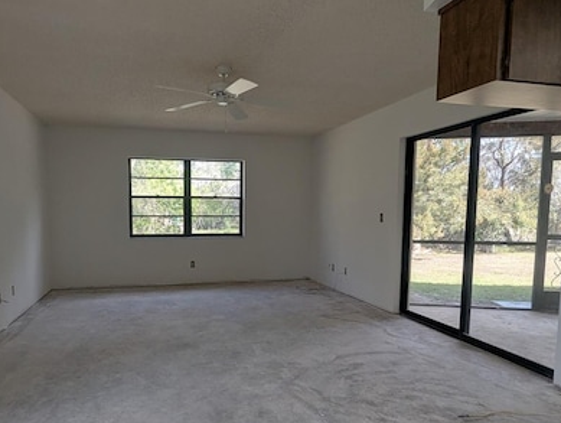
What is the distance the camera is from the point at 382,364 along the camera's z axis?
3.46 m

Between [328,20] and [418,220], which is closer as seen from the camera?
[328,20]

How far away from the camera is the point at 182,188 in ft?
22.3

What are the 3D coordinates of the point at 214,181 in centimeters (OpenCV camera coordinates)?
(-115, -49, 699)

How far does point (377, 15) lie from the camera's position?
283 cm

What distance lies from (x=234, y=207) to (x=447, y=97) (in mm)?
5356

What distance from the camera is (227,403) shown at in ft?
8.62

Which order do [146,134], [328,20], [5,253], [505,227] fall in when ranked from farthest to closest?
1. [146,134]
2. [505,227]
3. [5,253]
4. [328,20]

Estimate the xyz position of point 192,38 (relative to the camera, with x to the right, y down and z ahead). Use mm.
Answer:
(-649, -1231, 3039)

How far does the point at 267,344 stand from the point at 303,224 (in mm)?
3816

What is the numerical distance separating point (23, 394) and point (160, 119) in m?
4.00

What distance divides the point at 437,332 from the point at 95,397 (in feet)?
11.1

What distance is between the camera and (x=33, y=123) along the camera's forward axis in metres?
5.36

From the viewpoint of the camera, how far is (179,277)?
673 cm

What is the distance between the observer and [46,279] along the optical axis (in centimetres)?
575

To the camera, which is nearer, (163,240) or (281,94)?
(281,94)

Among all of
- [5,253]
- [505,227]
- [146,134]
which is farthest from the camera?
[146,134]

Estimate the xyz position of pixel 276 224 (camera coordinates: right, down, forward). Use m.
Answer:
(-0.12, 0.25, 7.31)

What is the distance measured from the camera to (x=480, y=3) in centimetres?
187

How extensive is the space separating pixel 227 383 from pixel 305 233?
473cm

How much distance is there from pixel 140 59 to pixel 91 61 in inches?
16.7

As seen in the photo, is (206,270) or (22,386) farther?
(206,270)

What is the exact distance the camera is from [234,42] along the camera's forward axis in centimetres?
315
